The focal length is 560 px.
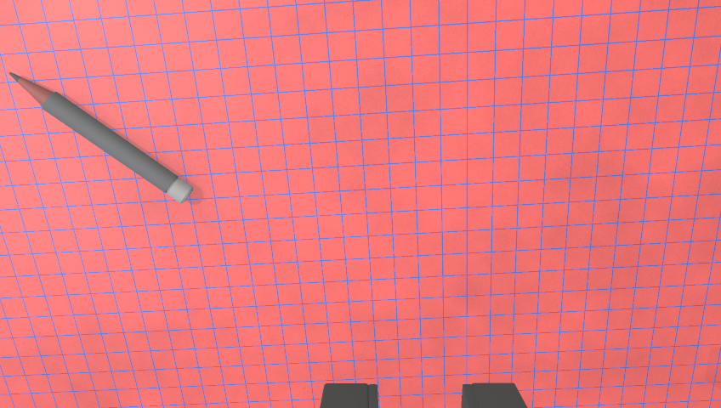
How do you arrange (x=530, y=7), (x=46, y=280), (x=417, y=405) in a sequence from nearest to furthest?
1. (x=530, y=7)
2. (x=46, y=280)
3. (x=417, y=405)

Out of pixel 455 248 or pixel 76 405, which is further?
pixel 76 405

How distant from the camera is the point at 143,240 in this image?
0.940ft

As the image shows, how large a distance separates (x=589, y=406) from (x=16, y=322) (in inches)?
12.75

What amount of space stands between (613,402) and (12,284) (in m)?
0.338

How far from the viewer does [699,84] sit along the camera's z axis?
0.835 ft

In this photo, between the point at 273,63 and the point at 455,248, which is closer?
the point at 273,63

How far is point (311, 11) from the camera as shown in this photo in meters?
0.246

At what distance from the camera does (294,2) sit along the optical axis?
245 millimetres

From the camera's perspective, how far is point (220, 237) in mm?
285

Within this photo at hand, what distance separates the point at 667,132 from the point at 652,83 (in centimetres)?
2.5

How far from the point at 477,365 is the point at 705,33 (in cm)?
19.8

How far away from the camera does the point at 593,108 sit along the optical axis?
0.850 ft

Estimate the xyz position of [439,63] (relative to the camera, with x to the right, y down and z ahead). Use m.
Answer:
(0.036, -0.064, 0.253)

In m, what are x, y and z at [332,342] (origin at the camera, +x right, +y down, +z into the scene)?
(-0.015, 0.076, 0.306)

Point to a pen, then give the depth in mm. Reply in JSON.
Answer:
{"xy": [107, 140], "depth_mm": 258}

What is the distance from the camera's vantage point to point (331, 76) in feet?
0.839

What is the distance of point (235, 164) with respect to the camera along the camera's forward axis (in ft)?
0.890
